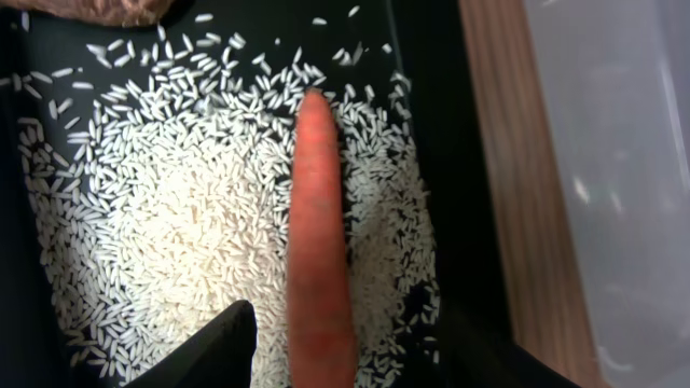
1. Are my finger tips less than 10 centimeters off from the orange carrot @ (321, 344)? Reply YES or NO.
YES
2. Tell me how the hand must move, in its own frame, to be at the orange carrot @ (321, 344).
left: 0.9 centimeters; down: 4.2 centimeters; forward: 2.7 centimeters
